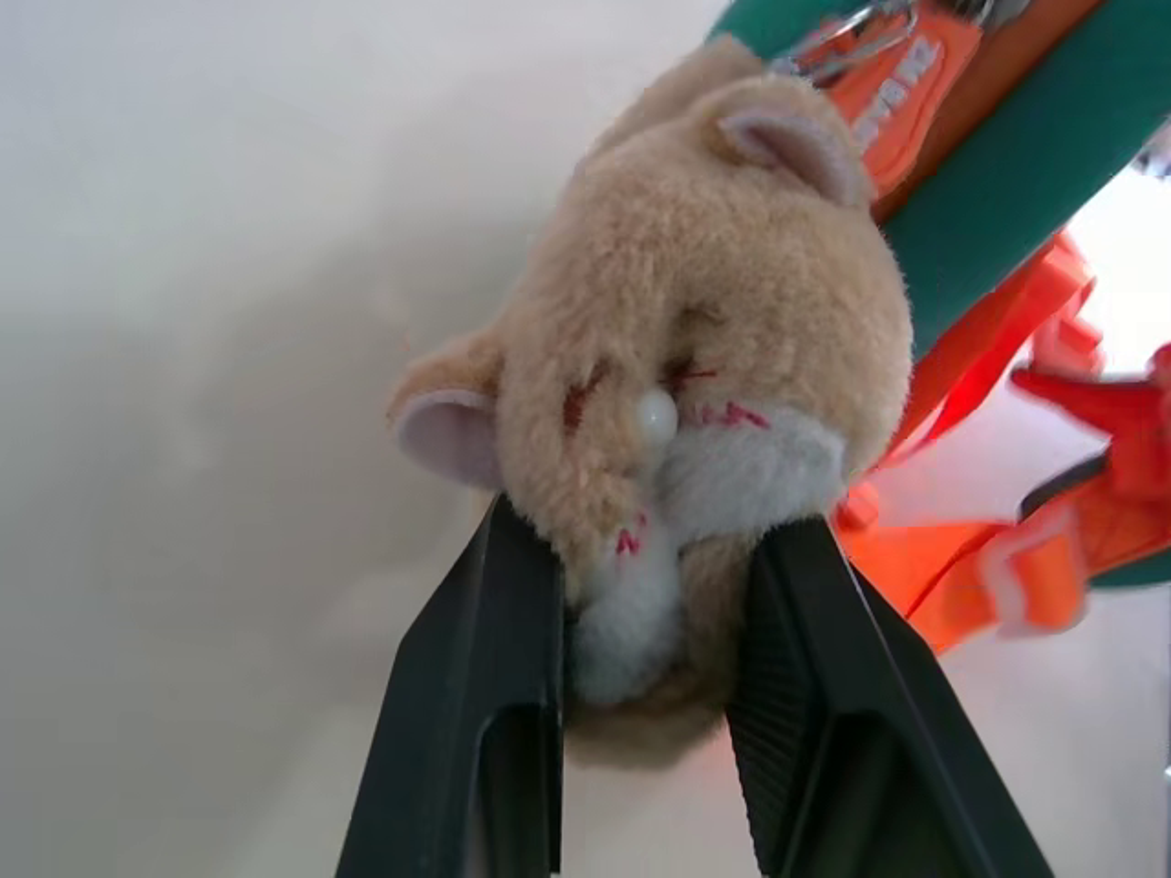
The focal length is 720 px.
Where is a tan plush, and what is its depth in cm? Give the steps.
Location: (688, 374)
Opposite edges: (522, 275), (810, 515)
Span in pixels = sqrt((810 - 522)^2 + (515 - 275)^2) = 375 px
True span ≈ 3.9 cm
Depth = focal length * true span / span in pixels = 720 * 3.9 / 375 = 7.5 cm
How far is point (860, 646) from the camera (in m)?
0.063
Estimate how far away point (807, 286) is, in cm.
7.3
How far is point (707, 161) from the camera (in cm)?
7.8
